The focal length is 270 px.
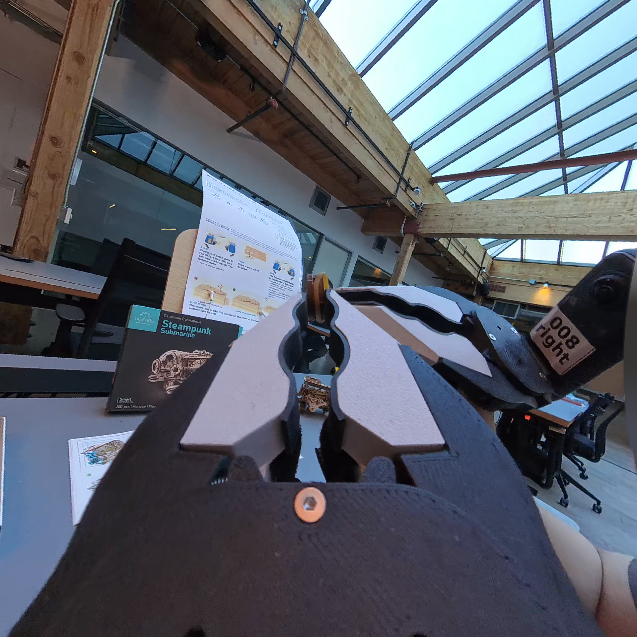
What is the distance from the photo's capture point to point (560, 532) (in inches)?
10.92

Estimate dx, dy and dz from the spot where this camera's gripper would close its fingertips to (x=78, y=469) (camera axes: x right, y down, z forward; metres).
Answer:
(-0.276, 0.189, 0.155)

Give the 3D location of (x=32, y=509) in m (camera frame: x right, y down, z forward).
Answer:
(-0.271, 0.181, 0.254)

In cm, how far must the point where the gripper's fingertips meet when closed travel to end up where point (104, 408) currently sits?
47.4

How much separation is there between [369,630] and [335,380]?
2.00 inches

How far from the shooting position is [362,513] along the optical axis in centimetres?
4.9

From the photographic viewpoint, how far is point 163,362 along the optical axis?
1.513ft

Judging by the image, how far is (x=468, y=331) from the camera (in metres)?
0.194

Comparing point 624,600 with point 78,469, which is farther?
point 78,469

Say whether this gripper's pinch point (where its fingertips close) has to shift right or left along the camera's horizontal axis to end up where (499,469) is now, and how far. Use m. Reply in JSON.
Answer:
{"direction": "right", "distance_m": 0.041}

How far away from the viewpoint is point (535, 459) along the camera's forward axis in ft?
5.927

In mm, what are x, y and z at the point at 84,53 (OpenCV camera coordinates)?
(-1672, -1887, 1906)

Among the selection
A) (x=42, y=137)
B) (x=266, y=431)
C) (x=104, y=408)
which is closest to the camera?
(x=266, y=431)

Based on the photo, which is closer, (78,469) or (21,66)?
(78,469)

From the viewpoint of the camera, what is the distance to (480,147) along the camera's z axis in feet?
15.749

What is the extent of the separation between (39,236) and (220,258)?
2358 millimetres

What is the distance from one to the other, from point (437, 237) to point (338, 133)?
101.31 inches

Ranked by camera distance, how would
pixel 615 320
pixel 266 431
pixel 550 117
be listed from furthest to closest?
pixel 550 117 → pixel 615 320 → pixel 266 431

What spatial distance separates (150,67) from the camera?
10.267 ft

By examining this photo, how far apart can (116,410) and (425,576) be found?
1.686 ft

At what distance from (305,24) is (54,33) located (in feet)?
8.767

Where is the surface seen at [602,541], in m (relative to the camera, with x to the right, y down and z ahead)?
(2.053, 1.610, 1.928)

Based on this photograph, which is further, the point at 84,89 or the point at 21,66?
the point at 21,66

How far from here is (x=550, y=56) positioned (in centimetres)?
352.8

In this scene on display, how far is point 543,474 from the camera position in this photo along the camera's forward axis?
1.734 m

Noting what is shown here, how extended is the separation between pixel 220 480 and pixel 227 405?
19 millimetres

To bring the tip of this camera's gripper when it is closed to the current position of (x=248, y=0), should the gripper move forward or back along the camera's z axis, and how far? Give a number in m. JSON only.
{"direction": "forward", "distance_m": 2.265}
